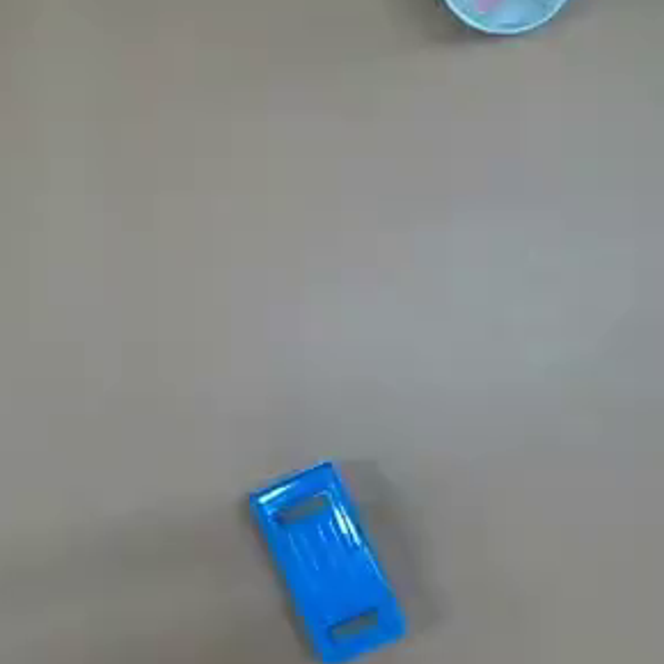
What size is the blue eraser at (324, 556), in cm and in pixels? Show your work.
Real size ≈ 10.8 cm
Opposite edges: (289, 477), (366, 650)
Size in the image = √((366 - 289)² + (650 - 477)²) = 189 px
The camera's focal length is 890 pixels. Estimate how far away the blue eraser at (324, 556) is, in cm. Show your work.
Depth = focal length × real size / size in the image = 890 × 10.8 / 189 = 50.9 cm
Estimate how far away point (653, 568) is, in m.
0.52
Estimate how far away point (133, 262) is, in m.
0.53
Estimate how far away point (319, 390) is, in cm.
52.7
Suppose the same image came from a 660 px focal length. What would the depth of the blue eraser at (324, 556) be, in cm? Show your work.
Depth = focal length × real size / size in the image = 660 × 10.8 / 189 = 37.7 cm
